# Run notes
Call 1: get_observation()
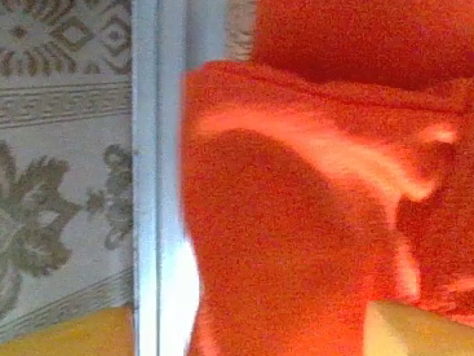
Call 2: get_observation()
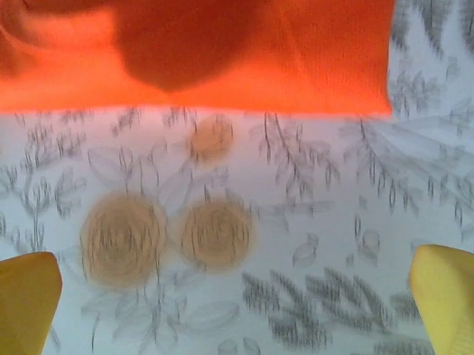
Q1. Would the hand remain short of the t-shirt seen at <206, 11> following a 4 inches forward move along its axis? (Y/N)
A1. N

